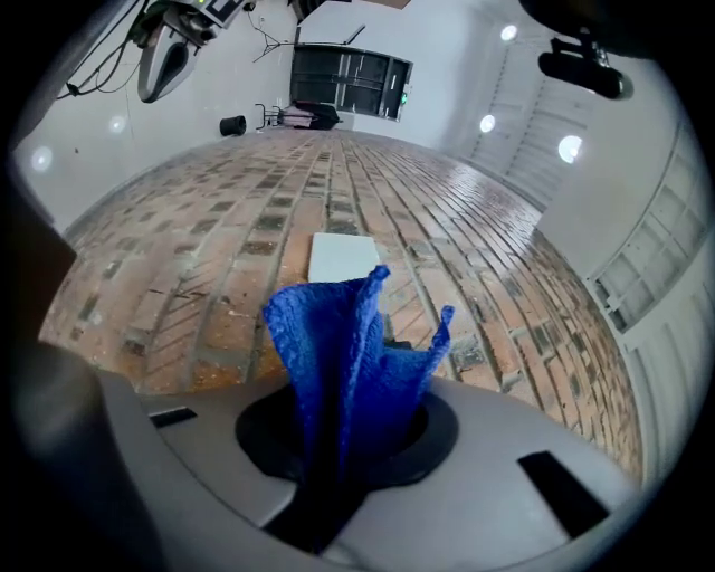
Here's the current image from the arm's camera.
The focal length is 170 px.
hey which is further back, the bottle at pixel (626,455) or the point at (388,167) No bottle in view, so I can't say.
How much depth separates the white plate at pixel (342,256) from the point at (349,175)? 259 mm
